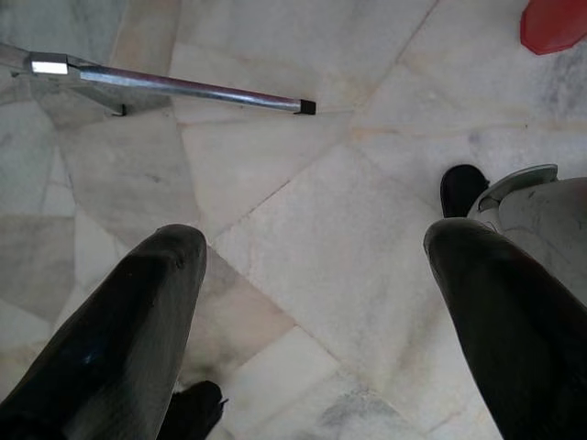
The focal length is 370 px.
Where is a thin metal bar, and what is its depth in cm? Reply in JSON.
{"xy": [98, 73], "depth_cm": 42.3}
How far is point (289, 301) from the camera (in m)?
0.695
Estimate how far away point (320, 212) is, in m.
0.659
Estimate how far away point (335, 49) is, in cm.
61.4
